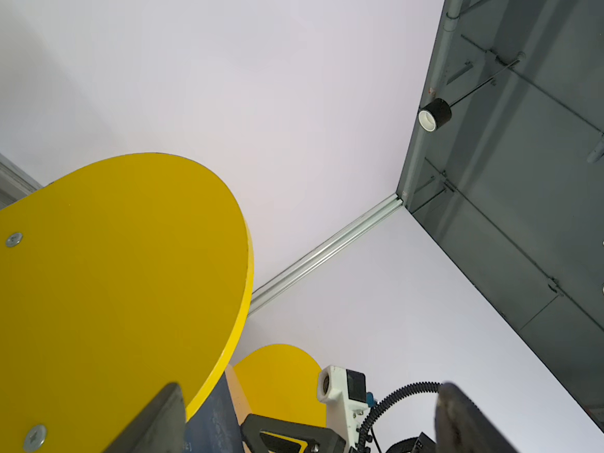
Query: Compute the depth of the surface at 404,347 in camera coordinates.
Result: 78.8 cm
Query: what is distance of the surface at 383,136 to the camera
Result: 66.2 cm
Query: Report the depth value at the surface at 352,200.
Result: 79.4 cm
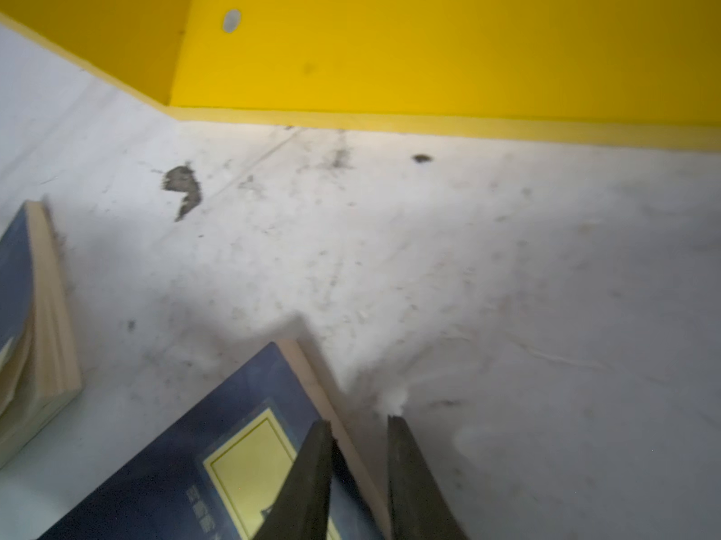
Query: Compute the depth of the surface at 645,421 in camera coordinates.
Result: 7.6 cm
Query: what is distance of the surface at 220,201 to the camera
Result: 13.8 cm
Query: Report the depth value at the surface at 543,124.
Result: 8.1 cm
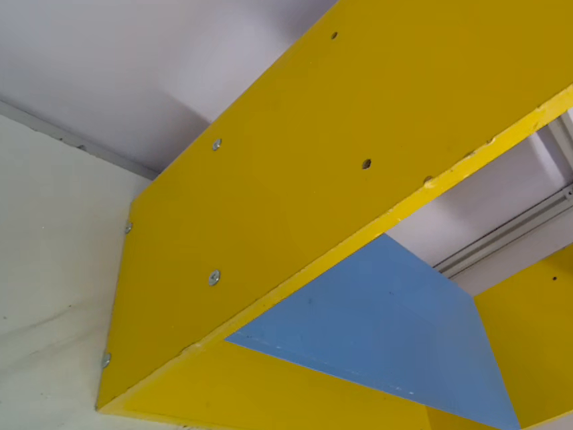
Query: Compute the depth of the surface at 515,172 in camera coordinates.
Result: 68.4 cm
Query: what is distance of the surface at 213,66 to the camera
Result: 48.0 cm
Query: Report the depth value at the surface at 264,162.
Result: 33.3 cm
